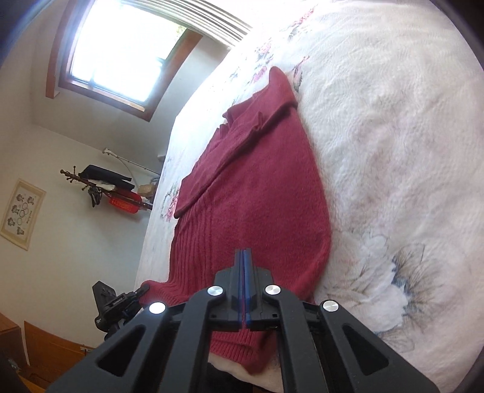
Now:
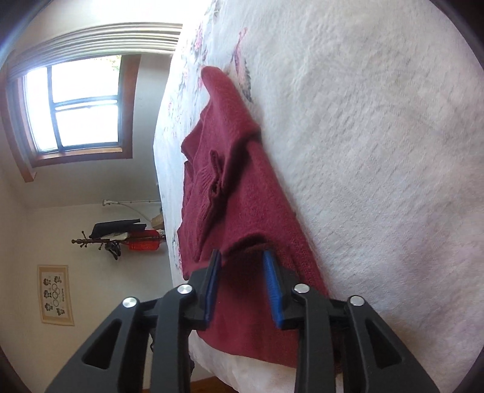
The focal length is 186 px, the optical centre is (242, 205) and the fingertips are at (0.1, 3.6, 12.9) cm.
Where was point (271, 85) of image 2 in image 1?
[313, 86]
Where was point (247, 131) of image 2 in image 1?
[292, 101]
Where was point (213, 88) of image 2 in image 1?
[276, 78]
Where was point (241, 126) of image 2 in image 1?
[289, 98]
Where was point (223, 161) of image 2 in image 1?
[268, 116]
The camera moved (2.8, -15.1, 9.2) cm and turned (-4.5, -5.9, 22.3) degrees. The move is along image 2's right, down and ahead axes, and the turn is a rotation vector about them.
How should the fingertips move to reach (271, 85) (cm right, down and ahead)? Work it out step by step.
In image 1: (313, 86)
Lens distortion: too large to triangulate
Depth by eye ≈ 12.5 cm
Right of the camera ≈ 2.4 cm
Down from the camera ≈ -9.7 cm
From the fingertips = (right, down, depth) − fingertips = (2.4, -9.7, 12.5) − (0.1, 3.6, 12.9) = (2.3, -13.3, -0.4) cm
If I closed now, would that point be between the fingertips? no
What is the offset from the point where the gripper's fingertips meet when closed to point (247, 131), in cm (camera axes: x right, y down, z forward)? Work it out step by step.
In image 1: (292, 101)
Lens distortion: too large to triangulate
Depth by eye ≈ 14.9 cm
Right of the camera ≈ 0.5 cm
Down from the camera ≈ -6.3 cm
From the fingertips = (right, down, depth) − fingertips = (0.5, -6.3, 14.9) − (0.1, 3.6, 12.9) = (0.4, -9.9, 2.0) cm
If I closed now, would that point be between the fingertips? no
